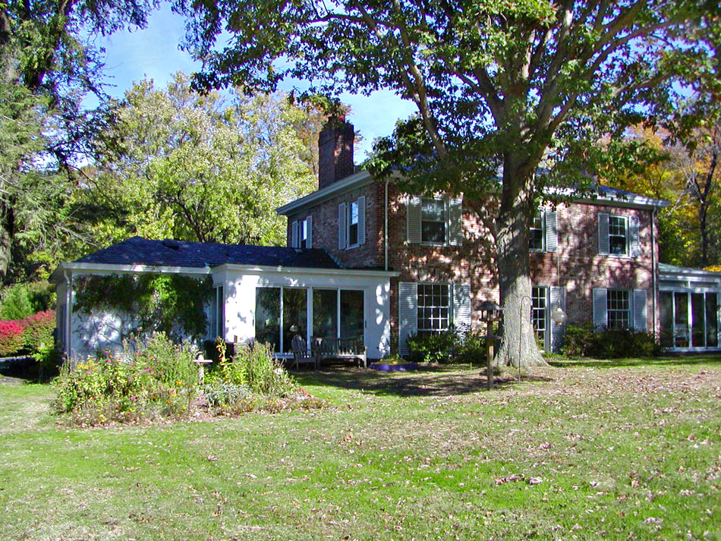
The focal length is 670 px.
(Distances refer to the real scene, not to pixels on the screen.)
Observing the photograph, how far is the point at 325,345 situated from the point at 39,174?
30.2 feet

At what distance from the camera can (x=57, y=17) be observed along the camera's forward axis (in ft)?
62.5

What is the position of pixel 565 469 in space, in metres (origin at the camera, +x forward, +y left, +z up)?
(6.64, -2.03, -1.98)

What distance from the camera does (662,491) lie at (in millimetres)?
5715

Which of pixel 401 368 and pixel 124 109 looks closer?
pixel 401 368

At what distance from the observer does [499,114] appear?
16.0 meters

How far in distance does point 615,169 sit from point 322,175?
1116 cm

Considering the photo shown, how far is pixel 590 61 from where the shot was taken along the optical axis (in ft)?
52.3

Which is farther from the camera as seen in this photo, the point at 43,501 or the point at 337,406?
the point at 337,406

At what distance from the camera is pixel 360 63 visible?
586 inches

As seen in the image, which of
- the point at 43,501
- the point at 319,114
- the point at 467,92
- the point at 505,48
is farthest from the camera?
the point at 319,114

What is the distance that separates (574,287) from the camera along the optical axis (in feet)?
76.0

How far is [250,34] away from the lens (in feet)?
47.7

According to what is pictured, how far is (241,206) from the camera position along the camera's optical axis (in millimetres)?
31672

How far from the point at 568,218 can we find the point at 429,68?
9.58 metres

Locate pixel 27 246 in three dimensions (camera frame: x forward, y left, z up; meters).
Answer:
(21.44, 10.69, 0.76)

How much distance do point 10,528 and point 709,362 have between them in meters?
18.6

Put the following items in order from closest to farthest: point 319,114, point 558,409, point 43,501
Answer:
point 43,501 → point 558,409 → point 319,114

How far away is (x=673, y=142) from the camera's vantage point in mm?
15258

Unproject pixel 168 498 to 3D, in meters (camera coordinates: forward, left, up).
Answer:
(6.17, 1.77, -2.10)

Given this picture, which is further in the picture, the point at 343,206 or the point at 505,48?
the point at 343,206

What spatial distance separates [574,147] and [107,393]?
10797mm

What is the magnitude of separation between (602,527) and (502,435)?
346 centimetres
